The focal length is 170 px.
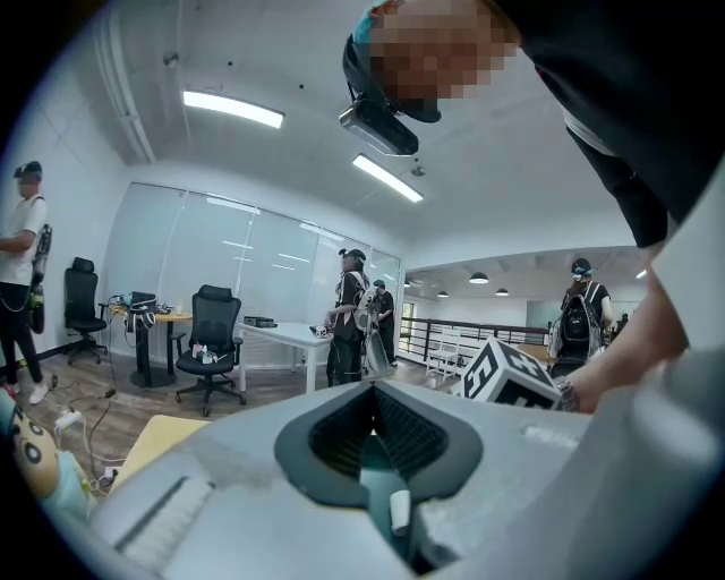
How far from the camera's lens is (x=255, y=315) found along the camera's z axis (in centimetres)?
214.9

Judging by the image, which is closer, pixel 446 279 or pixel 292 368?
pixel 292 368

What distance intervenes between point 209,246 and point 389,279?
3195mm

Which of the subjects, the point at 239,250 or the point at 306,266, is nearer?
the point at 239,250

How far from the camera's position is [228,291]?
4.873 ft

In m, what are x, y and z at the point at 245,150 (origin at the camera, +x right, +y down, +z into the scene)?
(-1.916, -2.252, 1.895)

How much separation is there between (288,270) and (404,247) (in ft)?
8.646

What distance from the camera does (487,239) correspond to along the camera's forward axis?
2494mm

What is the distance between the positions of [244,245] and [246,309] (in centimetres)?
90.6

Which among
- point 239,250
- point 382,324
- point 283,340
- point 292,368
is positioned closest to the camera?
point 283,340

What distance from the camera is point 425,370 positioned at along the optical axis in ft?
9.330

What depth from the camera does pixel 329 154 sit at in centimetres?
235.0

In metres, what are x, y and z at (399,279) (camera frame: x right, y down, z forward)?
(0.736, -0.287, 3.770)

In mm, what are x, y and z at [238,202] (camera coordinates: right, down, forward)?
(-1849, -1302, 1965)

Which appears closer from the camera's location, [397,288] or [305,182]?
[305,182]

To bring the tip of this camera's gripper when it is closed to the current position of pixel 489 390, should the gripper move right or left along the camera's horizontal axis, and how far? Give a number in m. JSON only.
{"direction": "right", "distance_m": 0.084}

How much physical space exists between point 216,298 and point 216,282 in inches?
27.05

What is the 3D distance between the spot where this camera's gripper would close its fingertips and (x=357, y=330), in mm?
1438

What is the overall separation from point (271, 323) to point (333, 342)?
0.719m

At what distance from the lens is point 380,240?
3468 mm

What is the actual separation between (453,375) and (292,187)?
4169mm

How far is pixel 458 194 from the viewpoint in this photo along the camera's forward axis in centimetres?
280.4

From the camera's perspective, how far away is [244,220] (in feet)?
6.685

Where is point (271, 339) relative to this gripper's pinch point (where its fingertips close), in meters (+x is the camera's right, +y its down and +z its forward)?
(-0.845, 0.364, 1.256)

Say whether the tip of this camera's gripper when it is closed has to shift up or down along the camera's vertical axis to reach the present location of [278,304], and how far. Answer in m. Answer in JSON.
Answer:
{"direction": "down", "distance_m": 0.125}

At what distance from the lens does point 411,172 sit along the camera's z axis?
6.073 feet

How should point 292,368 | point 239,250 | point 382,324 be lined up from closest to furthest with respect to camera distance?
point 239,250
point 292,368
point 382,324
